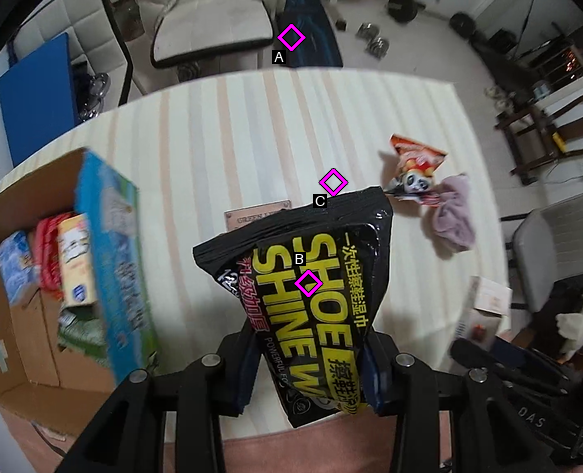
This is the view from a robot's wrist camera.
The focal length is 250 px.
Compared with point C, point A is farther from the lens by 28 inches.
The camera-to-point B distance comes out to 3 inches.
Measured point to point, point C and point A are 48 inches apart.
